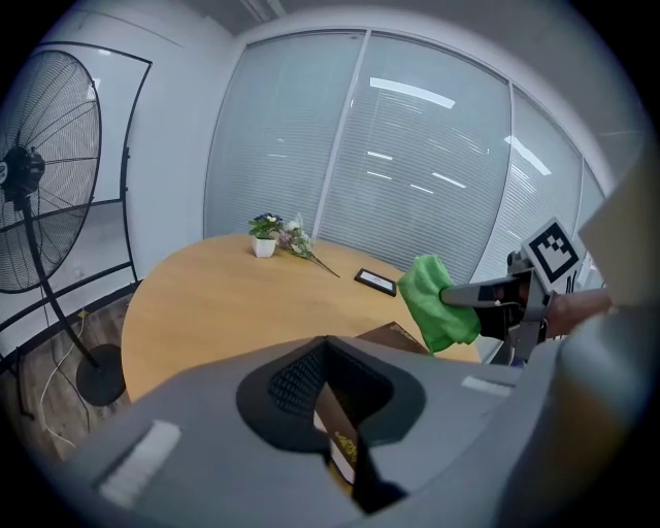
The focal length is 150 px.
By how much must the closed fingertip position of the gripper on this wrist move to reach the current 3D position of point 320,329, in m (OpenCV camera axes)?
(-0.021, 0.075, 0.175)

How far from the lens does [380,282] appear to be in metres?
0.551

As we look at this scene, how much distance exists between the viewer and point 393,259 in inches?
36.14

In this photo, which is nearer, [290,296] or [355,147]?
[290,296]

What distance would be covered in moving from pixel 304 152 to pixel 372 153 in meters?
0.411

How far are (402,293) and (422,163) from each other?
0.891 m

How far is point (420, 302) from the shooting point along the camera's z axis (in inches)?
8.23

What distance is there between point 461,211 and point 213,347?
3.910 feet

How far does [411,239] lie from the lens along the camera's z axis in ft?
2.816

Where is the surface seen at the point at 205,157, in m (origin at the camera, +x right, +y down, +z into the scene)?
(-1.026, -0.893, 0.967)

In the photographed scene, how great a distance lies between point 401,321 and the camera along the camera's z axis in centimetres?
37.5

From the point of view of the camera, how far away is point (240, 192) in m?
1.017

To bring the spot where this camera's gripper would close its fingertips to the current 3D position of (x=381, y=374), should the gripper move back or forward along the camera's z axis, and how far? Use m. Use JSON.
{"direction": "back", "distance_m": 0.054}

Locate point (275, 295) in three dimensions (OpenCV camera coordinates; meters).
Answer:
(-0.118, 0.076, 0.345)

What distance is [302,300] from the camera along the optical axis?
0.357m

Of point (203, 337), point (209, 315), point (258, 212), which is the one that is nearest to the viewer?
point (203, 337)

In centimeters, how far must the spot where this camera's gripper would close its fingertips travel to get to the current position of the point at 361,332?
22.6

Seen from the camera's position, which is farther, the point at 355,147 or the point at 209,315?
the point at 355,147

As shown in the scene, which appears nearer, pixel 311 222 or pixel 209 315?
pixel 209 315

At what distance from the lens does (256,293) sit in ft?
1.085

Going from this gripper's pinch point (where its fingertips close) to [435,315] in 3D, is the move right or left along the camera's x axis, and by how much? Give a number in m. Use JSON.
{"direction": "right", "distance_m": 0.149}

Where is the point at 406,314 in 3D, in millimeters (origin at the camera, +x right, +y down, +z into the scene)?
(231, 150, 412)

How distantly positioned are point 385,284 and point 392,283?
1.98 inches

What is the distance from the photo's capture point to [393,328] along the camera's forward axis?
0.873 ft

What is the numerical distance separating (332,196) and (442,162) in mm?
692

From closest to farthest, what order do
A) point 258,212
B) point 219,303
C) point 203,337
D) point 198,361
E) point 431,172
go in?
1. point 198,361
2. point 203,337
3. point 219,303
4. point 431,172
5. point 258,212

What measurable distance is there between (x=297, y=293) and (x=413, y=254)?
2.597 feet
